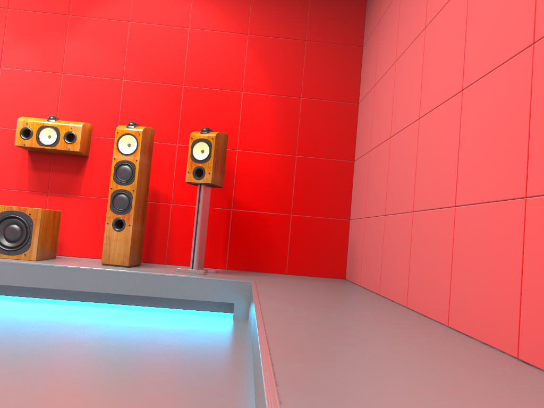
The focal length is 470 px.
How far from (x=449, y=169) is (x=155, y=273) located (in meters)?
1.94

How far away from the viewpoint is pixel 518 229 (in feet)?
4.94

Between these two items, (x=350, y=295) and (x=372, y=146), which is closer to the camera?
(x=350, y=295)

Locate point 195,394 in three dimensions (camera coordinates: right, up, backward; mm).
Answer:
(-261, -653, -1615)

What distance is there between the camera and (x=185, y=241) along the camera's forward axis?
3.88 m

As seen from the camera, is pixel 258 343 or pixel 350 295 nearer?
pixel 258 343

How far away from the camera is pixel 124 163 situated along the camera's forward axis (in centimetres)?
337

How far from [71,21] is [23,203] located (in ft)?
5.12

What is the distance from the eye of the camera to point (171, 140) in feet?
12.9

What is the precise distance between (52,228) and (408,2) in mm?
2873

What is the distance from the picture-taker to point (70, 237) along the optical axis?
151 inches

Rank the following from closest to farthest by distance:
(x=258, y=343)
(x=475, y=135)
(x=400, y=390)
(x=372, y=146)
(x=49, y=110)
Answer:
(x=400, y=390) < (x=258, y=343) < (x=475, y=135) < (x=372, y=146) < (x=49, y=110)

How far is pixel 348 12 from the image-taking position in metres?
4.08

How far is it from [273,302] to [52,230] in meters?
2.05

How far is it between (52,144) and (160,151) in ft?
2.69

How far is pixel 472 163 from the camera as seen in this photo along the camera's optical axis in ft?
6.12

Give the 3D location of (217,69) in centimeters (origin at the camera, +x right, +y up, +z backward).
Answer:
(-47, 114, -399)

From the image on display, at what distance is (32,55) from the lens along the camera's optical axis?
391 centimetres

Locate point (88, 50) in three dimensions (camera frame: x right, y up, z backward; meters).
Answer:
(-1.53, 1.28, -3.94)

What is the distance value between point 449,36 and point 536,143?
965 mm

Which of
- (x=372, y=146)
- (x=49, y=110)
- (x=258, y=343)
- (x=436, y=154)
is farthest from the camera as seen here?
(x=49, y=110)

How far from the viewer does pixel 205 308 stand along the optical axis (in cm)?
328

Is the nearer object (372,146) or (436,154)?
(436,154)
